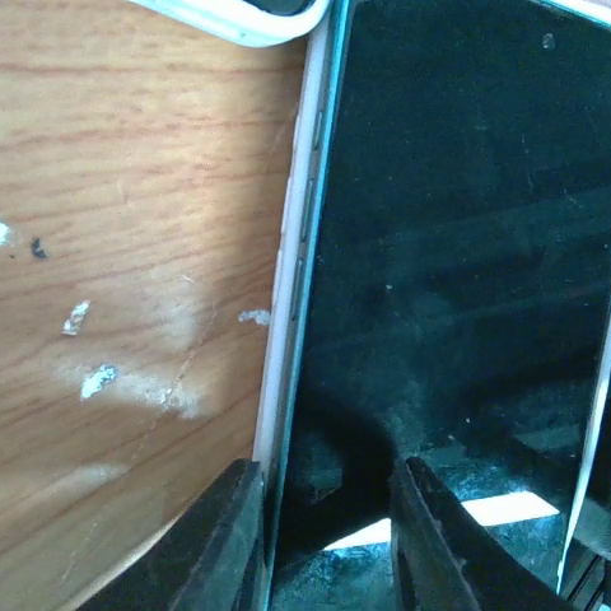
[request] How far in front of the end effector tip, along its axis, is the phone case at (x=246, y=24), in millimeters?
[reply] 18 millimetres.
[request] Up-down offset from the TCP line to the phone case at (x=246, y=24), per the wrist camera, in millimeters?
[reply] Up by 79 millimetres.
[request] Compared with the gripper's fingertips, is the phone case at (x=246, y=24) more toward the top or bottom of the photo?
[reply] Top.
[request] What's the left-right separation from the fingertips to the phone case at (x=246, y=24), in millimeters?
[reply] Left by 13 millimetres.
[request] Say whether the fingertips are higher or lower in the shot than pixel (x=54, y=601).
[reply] Higher.
